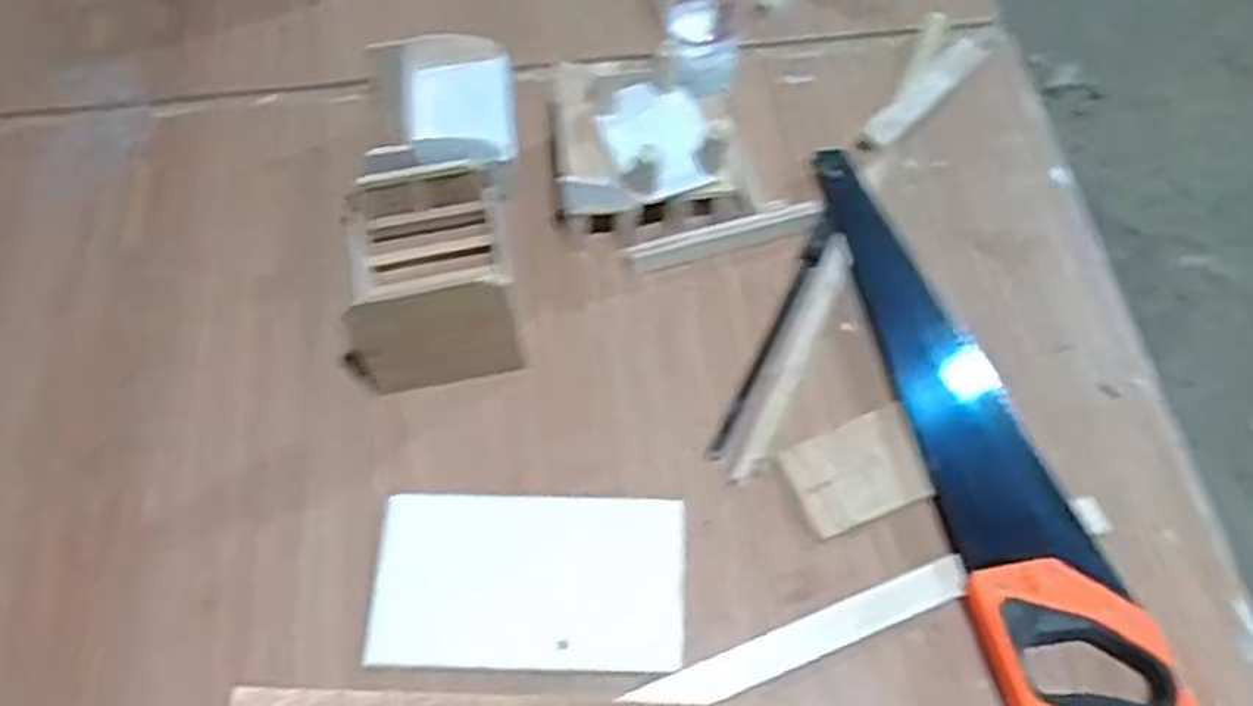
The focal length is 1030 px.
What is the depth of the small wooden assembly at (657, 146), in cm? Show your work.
Endpoints: (552, 168), (752, 169)
True size ≈ 16.8 cm
Size in pixels = √((752 − 552)² + (169 − 168)²) = 200 px
Distance from the camera = focal length × true size ÷ size in pixels = 1030 × 16.8 ÷ 200 = 86.5 cm
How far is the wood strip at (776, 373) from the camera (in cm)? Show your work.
Endpoints: (842, 235), (731, 481)
True size ≈ 21.3 cm
Size in pixels = √((842 − 731)² + (481 − 235)²) = 270 px
Distance from the camera = focal length × true size ÷ size in pixels = 1030 × 21.3 ÷ 270 = 81.3 cm
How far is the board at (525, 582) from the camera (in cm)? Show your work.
Endpoints: (373, 580), (684, 588)
True size ≈ 21.9 cm
Size in pixels = √((684 − 373)² + (588 − 580)²) = 311 px
Distance from the camera = focal length × true size ÷ size in pixels = 1030 × 21.9 ÷ 311 = 72.5 cm
